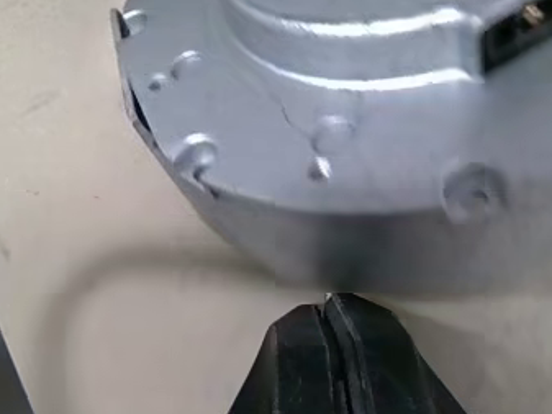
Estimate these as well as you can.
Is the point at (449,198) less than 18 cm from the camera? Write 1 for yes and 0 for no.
1

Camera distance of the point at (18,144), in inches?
Looks like 5.7 in.

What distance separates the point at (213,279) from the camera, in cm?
11.2 cm from the camera.

